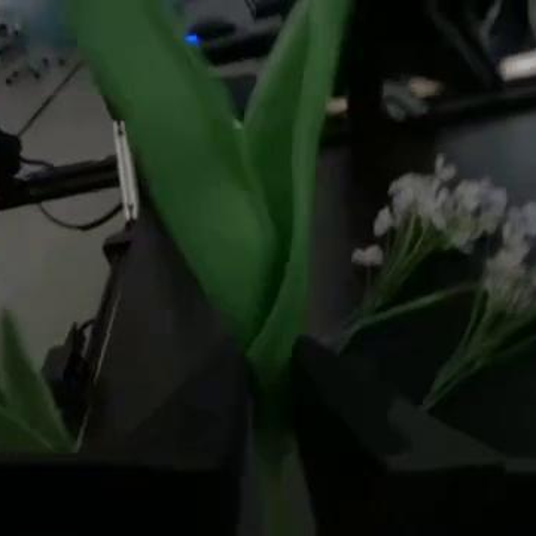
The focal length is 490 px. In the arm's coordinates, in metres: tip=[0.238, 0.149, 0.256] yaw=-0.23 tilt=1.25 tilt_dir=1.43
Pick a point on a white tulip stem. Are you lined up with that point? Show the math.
White tulip stem: pixel (256, 224)
Going straight down, the gripper lands at: (271, 352)
Offset right in the picture ≈ 0.003 m
Offset up in the picture ≈ 0.016 m
Picture right, in the arm's axes = (cos(yaw), sin(yaw)) = (cos(-0.23), sin(-0.23)) = (0.974, -0.228)
Picture up, in the arm's axes = (-sin(yaw), cos(yaw)) = (0.228, 0.974)
Move = offset right · picture right + offset up · picture up = 0.003 · (0.974, -0.228) + 0.016 · (0.228, 0.974) = (0.007, 0.015) m
Goal = tip + move = (0.238, 0.149) + (0.007, 0.015) = (0.245, 0.164) m
Length of the move = √(0.007² + 0.015²) = 0.017 m
Lined up (within 0.02 m)? 0.017 < 0.02, so yes
